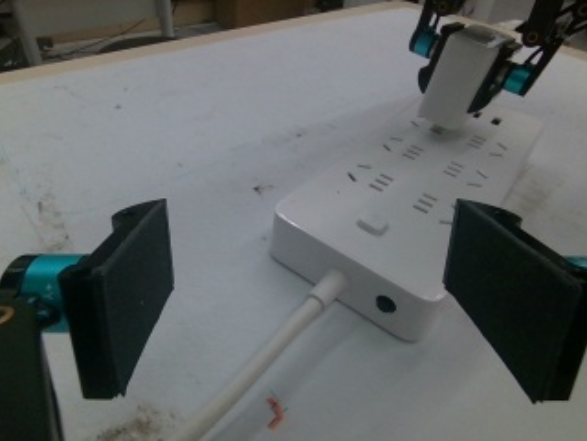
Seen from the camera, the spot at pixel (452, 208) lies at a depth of 8 inches.
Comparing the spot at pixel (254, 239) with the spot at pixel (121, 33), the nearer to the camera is the spot at pixel (254, 239).
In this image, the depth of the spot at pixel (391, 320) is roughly 7 inches.
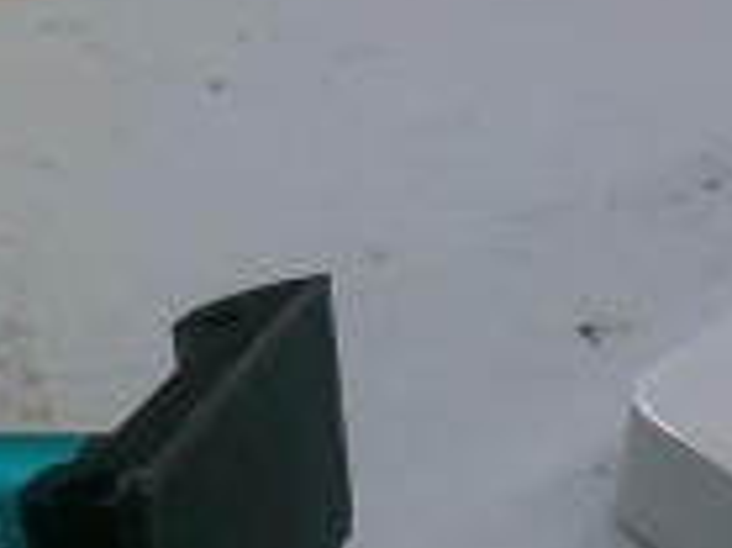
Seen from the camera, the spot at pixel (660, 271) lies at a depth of 11 inches.
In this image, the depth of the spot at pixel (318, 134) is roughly 13 inches.
